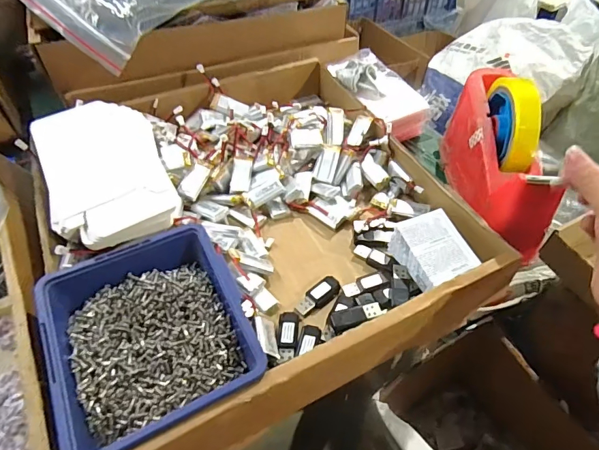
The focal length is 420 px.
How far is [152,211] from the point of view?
0.36m

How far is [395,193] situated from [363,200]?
0.04m

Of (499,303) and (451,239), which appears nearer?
(451,239)

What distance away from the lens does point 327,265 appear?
0.41m

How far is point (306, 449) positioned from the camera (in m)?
0.99

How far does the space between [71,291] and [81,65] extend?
1.034 ft

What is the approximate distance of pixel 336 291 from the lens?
378 millimetres

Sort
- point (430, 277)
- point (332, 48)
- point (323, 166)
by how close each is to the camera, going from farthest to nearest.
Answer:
point (332, 48) > point (323, 166) > point (430, 277)

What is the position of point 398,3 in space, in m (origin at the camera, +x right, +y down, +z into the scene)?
(0.359, -0.795, 1.461)

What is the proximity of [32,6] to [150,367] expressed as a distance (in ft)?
1.21

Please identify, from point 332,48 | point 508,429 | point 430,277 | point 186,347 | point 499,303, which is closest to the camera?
point 186,347

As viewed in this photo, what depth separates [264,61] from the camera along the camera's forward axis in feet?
1.80

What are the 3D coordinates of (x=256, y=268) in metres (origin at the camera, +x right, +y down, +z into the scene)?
(-0.037, 0.038, 0.383)

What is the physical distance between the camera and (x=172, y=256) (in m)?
0.36

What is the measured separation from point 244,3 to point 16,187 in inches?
12.53

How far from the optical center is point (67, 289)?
329 millimetres

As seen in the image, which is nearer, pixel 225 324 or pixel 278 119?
pixel 225 324

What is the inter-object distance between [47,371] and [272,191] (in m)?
0.23

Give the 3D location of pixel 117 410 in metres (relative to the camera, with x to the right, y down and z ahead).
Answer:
(-0.114, 0.118, 0.286)

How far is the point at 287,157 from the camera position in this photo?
0.47 meters

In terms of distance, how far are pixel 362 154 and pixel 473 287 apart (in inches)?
7.64

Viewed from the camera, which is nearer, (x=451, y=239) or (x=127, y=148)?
(x=451, y=239)

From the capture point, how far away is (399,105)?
1.650 feet
